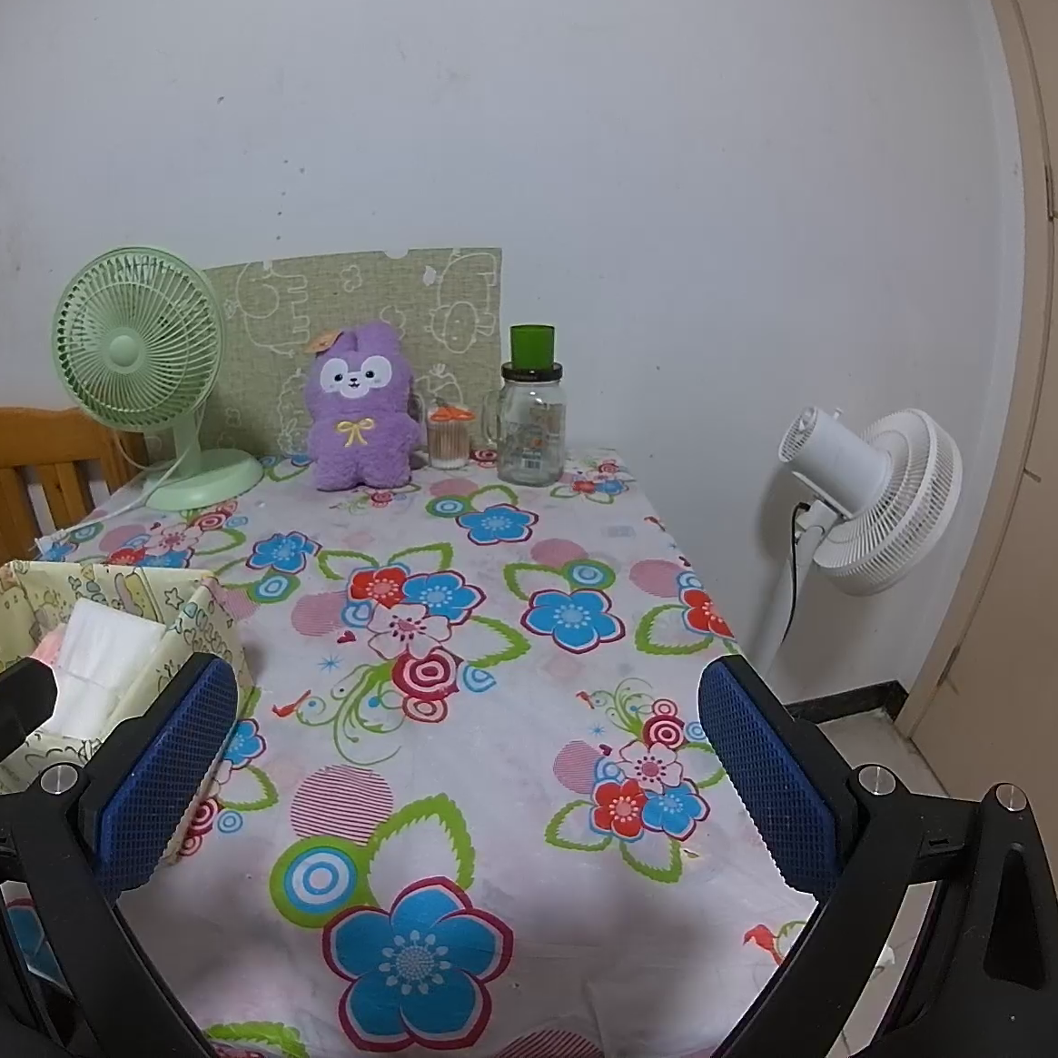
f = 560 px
**Question:** Direction check: does moving the white floor fan at (x=886, y=486) to the green desk fan at (x=134, y=326) mean going left or right in the image?
**Answer:** Left.

**Question:** Determine if the purple plush toy sits right or left of the green desk fan at (x=134, y=326) in the picture.
**Answer:** Right.

**Question:** Ignoring horizontal offset, is the white floor fan at (x=886, y=486) down or up from the green desk fan at (x=134, y=326) in the frame?
**Answer:** Down.

**Question:** Fingers open to 50 mm. Is the purple plush toy too wide for them? True or false?
**Answer:** True.

